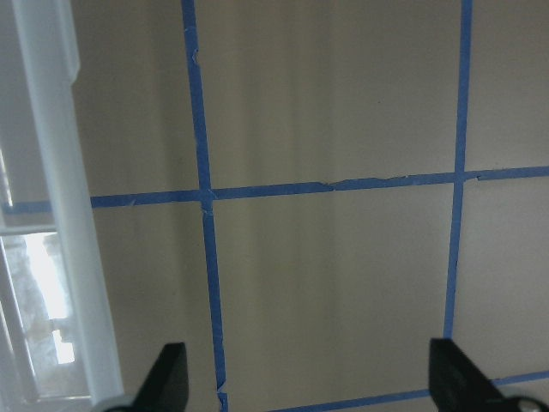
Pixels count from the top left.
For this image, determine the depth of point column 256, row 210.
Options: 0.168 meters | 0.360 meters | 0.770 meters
0.360 meters

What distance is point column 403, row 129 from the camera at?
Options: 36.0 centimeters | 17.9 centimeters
36.0 centimeters

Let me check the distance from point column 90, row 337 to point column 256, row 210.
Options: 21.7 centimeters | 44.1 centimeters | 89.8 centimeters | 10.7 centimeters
21.7 centimeters

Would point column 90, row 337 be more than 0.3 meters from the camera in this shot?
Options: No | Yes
No

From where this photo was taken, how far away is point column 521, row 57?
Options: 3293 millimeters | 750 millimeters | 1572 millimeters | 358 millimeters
358 millimeters

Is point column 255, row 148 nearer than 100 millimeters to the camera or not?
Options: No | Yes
No

